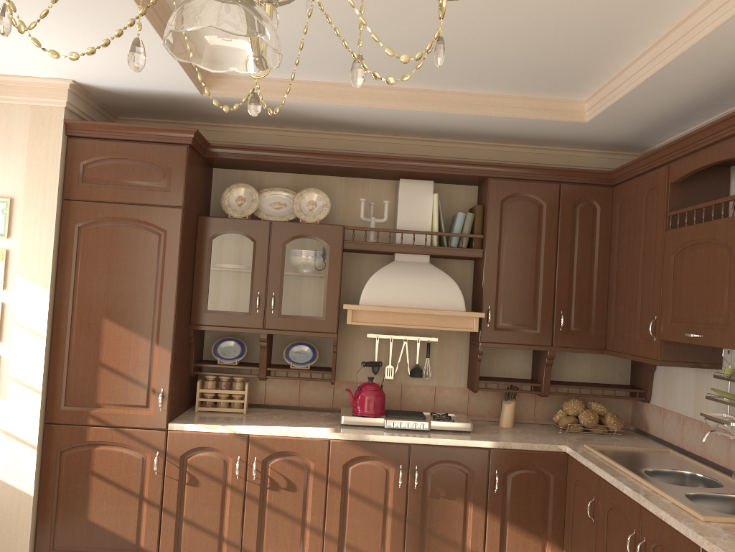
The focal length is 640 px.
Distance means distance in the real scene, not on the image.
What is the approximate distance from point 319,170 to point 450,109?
856 mm

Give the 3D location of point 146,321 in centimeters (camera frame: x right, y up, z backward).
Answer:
(-111, -23, -318)

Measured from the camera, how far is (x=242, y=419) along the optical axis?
3.39 m

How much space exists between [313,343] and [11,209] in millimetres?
1737

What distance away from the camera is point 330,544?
10.4ft

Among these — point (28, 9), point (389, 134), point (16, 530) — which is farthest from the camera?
point (389, 134)

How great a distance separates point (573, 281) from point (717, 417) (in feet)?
3.24

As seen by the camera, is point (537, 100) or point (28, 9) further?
point (537, 100)

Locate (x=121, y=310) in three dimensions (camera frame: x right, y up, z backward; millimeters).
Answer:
(-1229, -174, -3182)

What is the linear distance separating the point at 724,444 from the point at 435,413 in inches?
56.1

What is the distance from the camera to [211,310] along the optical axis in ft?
11.5

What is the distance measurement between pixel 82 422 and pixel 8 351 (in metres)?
0.50

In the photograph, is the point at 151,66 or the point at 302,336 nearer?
the point at 151,66

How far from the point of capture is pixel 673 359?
9.69 ft

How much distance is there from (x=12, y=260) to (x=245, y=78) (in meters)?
1.46

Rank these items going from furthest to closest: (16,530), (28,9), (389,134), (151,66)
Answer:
(389,134)
(16,530)
(151,66)
(28,9)

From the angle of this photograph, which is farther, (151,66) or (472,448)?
(472,448)

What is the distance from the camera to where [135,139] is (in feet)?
10.5

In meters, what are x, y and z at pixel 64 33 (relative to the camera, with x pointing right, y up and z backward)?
(-1.21, 0.97, -2.55)

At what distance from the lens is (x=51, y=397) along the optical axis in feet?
10.3

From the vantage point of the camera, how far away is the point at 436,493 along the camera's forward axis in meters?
3.20

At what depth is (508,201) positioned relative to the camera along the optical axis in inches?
141

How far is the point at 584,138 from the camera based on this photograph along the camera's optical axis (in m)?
3.61
